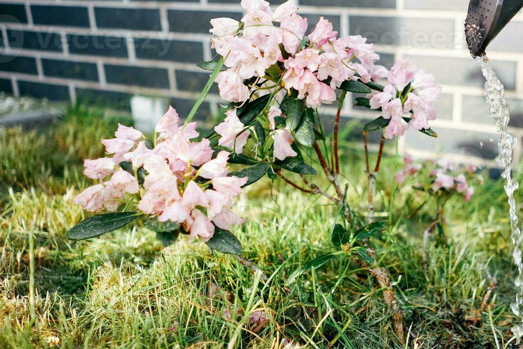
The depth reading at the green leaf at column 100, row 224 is 83.5 centimeters.
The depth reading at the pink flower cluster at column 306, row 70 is 84.2 centimeters.
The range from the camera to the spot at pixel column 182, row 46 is 160.5 centimeters.
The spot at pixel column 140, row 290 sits 95.8 centimeters from the camera.
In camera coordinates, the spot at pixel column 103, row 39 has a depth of 169.7 centimeters.
